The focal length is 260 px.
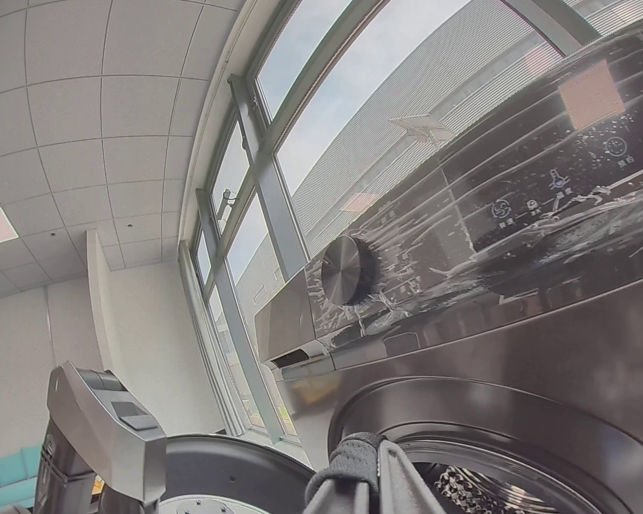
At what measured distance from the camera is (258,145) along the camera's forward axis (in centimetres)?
176.1

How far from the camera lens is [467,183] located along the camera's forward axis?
5.54 inches

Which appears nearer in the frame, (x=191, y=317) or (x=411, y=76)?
(x=411, y=76)

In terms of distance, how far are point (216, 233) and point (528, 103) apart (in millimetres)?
3121

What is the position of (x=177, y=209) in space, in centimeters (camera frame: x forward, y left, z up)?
(327.0, 186.6, 65.8)

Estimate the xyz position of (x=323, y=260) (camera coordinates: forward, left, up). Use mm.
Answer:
(247, -2, -3)

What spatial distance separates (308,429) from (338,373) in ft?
0.551

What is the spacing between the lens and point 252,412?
280.5cm

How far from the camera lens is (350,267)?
0.700ft

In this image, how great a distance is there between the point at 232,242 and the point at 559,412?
2.738 meters

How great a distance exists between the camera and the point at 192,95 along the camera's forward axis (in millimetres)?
2004

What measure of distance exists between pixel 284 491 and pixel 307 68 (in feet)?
5.680

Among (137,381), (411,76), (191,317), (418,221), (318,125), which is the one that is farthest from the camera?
(191,317)

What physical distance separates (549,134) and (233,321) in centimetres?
280.2

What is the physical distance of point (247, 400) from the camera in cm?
287.8

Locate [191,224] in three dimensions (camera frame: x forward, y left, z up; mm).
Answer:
(3625, 1849, 501)

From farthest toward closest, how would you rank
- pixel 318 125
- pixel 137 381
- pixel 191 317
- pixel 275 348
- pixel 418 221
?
1. pixel 191 317
2. pixel 137 381
3. pixel 318 125
4. pixel 275 348
5. pixel 418 221

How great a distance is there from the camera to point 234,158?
2265mm

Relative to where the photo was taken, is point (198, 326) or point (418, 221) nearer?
point (418, 221)

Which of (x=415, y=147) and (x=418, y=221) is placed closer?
(x=418, y=221)

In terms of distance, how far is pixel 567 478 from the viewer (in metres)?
0.084

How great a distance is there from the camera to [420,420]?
18.8cm

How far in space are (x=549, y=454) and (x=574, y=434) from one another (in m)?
0.028
